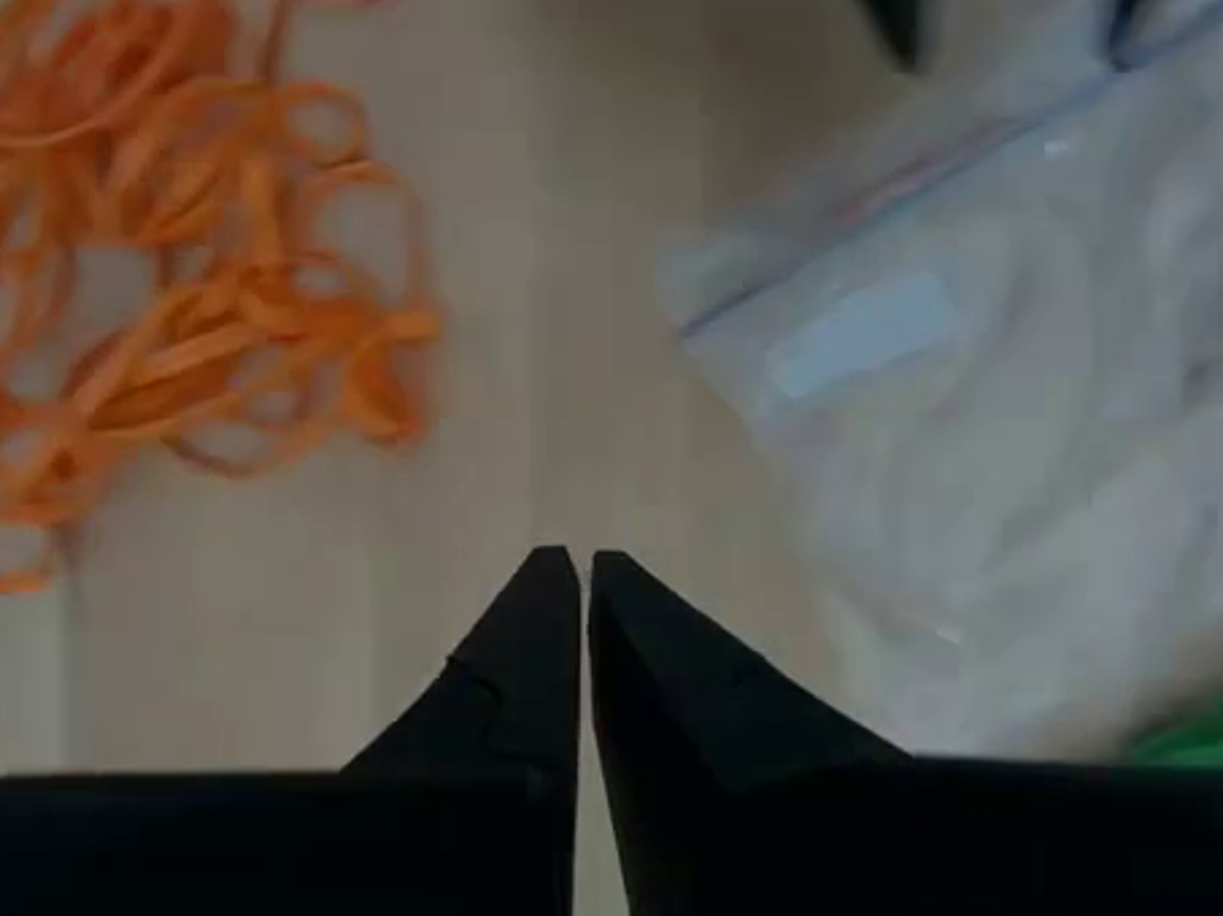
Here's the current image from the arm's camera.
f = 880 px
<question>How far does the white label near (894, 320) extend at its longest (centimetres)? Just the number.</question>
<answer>5.1</answer>
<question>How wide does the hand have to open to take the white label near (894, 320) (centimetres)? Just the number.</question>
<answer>2.0</answer>
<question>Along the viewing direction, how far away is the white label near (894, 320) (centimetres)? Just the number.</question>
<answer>23.4</answer>
